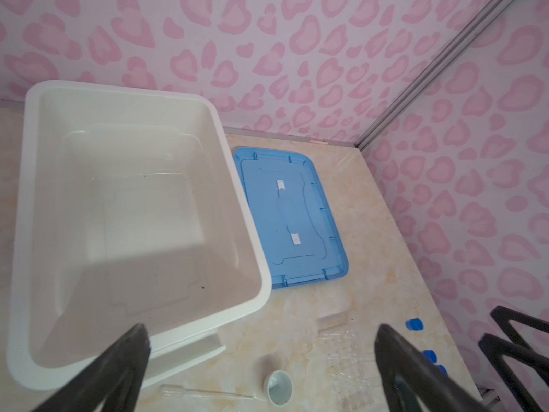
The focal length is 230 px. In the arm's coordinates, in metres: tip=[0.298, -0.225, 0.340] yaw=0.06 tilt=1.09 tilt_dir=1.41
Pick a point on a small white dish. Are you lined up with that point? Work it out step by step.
Small white dish: pixel (278, 384)
Going straight down, the gripper lands at: (187, 356)
Gap right in the picture: about 0.170 m
Gap up in the picture: about -0.030 m
Picture right, in the arm's axes = (cos(yaw), sin(yaw)) = (cos(0.06), sin(0.06)) = (0.998, 0.060)
Picture up, in the arm's axes = (-sin(yaw), cos(yaw)) = (-0.060, 0.998)
Move = gap right * picture right + gap up * picture up = 0.170 * (0.998, 0.060) + (-0.030) * (-0.060, 0.998) = (0.171, -0.020) m
Target = tip + move = (0.298, -0.225) + (0.171, -0.020) = (0.469, -0.245) m
Length of the move = sqrt(0.171^2 + (-0.020)^2) = 0.172 m
Lined up (within 0.02 m)? 0.172 >= 0.02, so no
